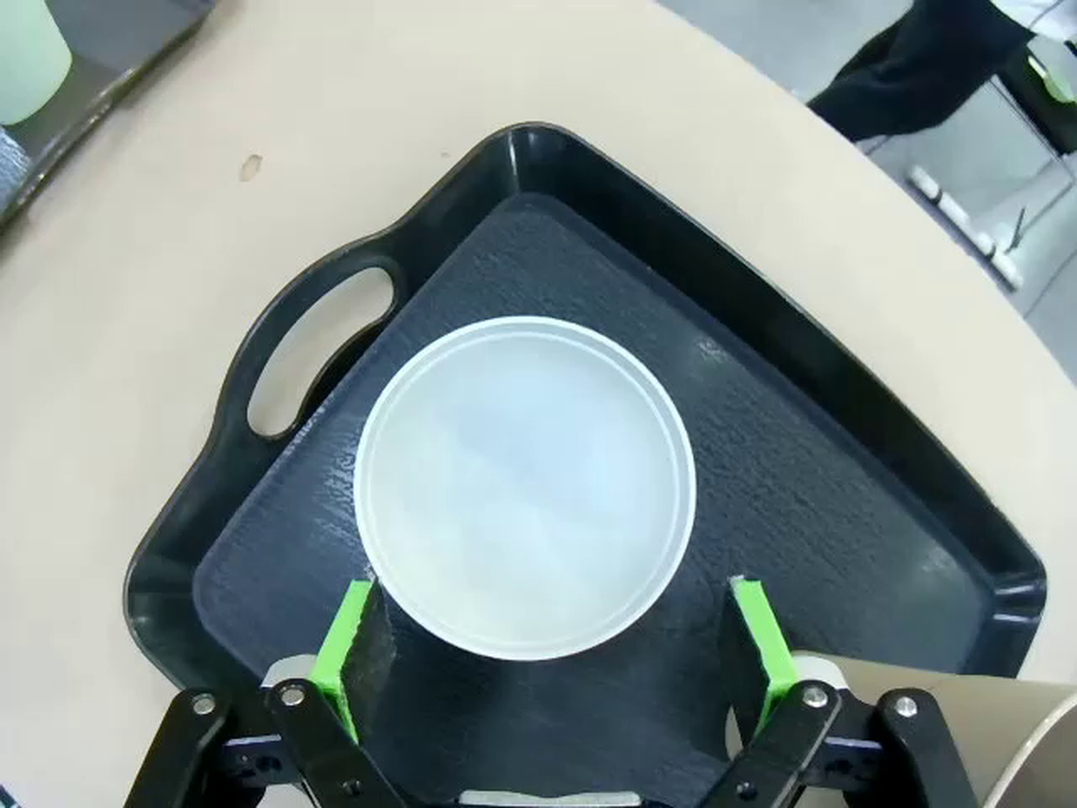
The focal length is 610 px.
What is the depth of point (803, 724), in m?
0.081
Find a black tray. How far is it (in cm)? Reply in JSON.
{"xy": [808, 489], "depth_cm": 26.8}
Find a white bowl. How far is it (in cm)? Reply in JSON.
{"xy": [527, 485], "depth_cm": 24.2}
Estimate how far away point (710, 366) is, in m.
0.272
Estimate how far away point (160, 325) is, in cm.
24.3
